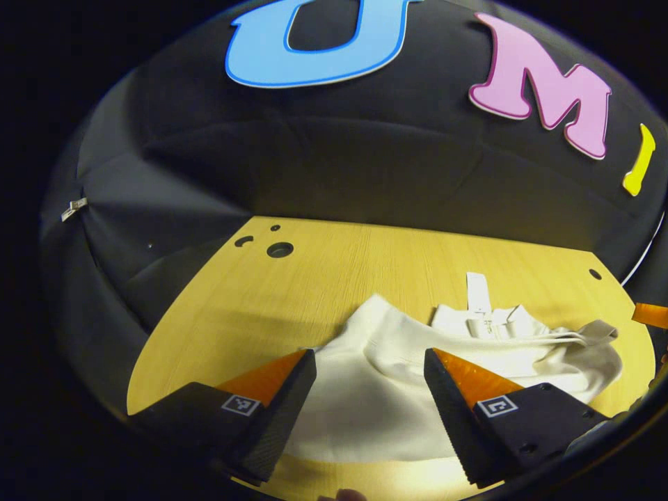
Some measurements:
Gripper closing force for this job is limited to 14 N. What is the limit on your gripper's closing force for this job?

The closing force is limited to 14 N.

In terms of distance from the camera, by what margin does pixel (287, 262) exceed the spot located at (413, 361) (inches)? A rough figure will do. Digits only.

7

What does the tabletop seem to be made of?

It seems to be made of wood or a wood-grain laminate.

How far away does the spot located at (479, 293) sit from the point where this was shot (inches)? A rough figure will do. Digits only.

12

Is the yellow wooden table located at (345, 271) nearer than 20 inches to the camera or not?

yes

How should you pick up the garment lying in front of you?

Pinch a fold of the fabric gently and lift it slowly so it doesn't snag or stretch.

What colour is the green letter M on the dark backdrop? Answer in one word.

Pink

